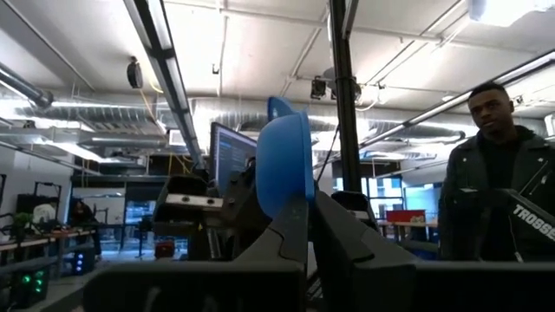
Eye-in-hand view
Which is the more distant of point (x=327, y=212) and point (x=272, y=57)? point (x=272, y=57)
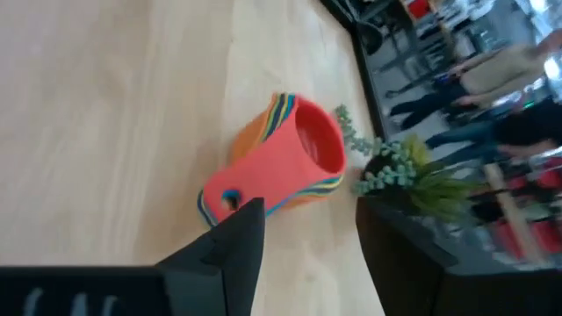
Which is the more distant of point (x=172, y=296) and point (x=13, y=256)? point (x=13, y=256)
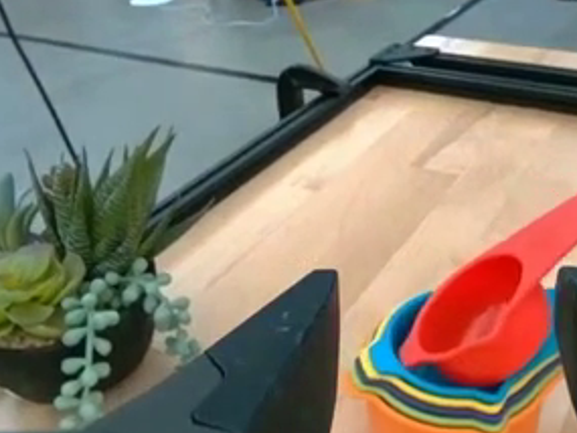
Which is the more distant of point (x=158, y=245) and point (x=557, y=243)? point (x=158, y=245)
